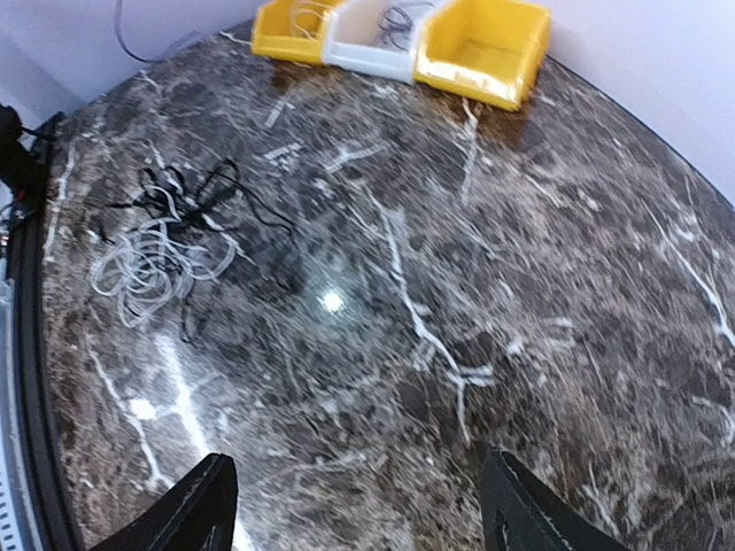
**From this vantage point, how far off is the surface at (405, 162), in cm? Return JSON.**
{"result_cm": 36.3}

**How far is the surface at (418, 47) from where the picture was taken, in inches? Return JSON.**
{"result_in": 14.7}

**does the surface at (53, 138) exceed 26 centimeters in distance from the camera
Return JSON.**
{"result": true}

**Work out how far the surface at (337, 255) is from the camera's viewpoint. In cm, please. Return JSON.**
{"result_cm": 32.0}

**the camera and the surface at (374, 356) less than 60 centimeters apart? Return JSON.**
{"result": true}

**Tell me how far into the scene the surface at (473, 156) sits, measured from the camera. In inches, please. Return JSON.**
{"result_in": 14.1}

